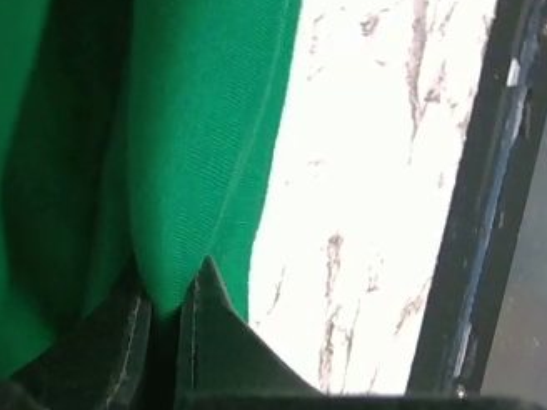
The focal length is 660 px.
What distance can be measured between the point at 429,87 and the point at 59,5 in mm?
215

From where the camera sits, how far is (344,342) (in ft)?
0.998

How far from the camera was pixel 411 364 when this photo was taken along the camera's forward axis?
374 mm

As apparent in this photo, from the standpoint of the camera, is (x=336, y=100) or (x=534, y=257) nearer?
(x=336, y=100)

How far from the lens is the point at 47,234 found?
14.7 cm

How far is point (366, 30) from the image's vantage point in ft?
0.849

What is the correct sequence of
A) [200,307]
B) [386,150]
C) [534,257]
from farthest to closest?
1. [534,257]
2. [386,150]
3. [200,307]

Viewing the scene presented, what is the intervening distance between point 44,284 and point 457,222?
0.279m

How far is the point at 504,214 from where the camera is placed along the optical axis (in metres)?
0.440

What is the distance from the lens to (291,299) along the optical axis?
0.259 metres

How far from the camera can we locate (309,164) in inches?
9.74

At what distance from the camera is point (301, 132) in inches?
9.40

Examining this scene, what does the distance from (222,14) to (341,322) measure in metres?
0.208

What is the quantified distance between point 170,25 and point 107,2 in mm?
45

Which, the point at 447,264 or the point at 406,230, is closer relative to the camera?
the point at 406,230

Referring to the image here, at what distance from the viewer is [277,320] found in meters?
0.254

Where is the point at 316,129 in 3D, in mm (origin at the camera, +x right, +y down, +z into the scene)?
(15, -28, 246)

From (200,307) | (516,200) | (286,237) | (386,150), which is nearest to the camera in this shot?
(200,307)

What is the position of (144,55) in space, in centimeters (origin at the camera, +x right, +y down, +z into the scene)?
(-2.2, -2.6, 11.0)

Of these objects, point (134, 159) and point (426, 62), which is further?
point (426, 62)

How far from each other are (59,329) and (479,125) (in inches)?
11.30

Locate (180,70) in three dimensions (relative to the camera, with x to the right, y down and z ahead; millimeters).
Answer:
(-16, -23, 108)

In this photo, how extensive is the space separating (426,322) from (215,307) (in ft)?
0.961
